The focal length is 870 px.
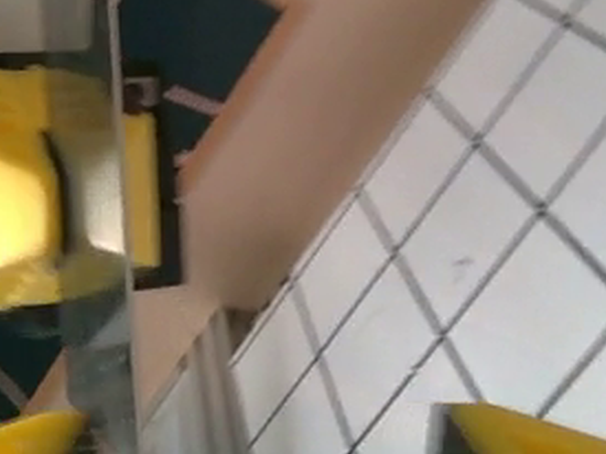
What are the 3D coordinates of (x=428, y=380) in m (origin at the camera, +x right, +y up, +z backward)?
(0.076, -0.092, -0.552)

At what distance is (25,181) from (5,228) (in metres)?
0.010

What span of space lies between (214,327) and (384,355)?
28.3 cm

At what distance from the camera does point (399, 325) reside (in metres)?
0.603

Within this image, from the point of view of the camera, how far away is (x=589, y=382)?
17.64 inches

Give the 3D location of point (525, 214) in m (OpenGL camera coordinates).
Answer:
(0.134, 0.008, -0.537)

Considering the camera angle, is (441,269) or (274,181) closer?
(441,269)

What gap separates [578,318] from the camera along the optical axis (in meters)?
0.469

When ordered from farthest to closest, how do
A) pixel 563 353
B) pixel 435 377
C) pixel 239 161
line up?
pixel 239 161, pixel 435 377, pixel 563 353

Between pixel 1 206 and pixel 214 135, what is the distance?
60.8 centimetres

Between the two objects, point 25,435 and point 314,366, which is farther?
point 314,366

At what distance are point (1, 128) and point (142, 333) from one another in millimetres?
711

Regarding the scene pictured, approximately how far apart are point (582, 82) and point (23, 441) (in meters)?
0.513

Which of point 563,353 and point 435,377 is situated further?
point 435,377

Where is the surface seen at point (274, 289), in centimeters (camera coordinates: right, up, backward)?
(-2.7, -5.5, -79.8)

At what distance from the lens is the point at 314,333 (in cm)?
69.7

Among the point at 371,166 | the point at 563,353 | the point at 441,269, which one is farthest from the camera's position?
the point at 371,166

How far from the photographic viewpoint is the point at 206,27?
71.8 centimetres

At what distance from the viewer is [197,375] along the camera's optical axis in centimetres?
83.8

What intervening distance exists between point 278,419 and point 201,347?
0.625ft

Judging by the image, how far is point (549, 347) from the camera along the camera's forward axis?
0.480 meters

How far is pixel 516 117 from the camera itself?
1.918 feet

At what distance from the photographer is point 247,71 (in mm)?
742
